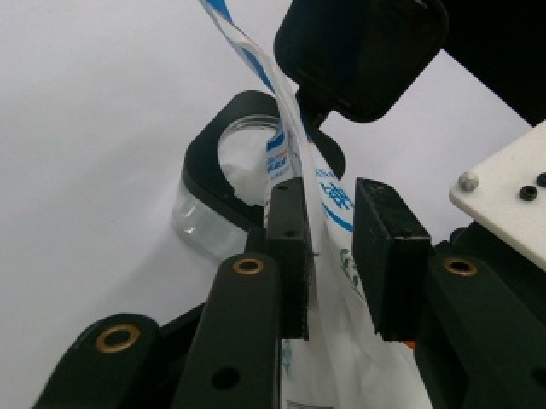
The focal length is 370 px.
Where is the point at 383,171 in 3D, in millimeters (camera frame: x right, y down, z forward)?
(99, -30, 328)

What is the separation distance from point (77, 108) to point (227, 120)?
130 mm

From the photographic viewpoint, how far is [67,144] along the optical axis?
247 millimetres

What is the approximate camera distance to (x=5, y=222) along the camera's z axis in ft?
0.708

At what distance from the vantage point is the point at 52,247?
8.56 inches

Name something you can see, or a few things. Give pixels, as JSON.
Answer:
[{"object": "black ring", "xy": [217, 193]}]

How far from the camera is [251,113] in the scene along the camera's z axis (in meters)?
0.202

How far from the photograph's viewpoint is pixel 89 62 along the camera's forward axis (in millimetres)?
279

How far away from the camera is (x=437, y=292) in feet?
0.221

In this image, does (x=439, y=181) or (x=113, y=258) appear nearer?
(x=113, y=258)

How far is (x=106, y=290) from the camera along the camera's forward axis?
8.54 inches

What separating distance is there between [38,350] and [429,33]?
249mm

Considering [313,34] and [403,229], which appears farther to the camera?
[313,34]

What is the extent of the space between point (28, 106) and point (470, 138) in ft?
1.318

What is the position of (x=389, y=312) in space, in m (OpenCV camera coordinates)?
(0.026, 0.024, 0.082)

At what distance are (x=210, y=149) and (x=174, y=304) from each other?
0.330 ft

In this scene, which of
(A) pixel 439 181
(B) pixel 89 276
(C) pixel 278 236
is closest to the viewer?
(C) pixel 278 236

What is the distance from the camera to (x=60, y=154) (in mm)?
243
